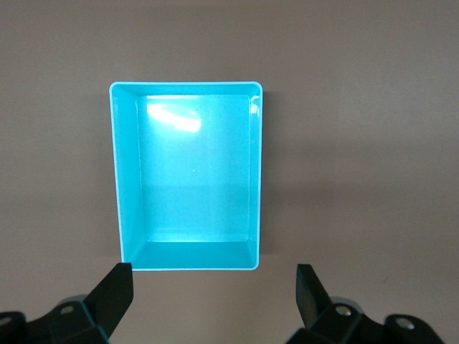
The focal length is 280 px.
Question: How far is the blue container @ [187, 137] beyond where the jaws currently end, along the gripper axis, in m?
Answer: About 0.395m.

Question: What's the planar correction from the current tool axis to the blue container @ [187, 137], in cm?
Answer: 7.8cm left; 10.1cm up.

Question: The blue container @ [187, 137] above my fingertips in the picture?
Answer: Yes.

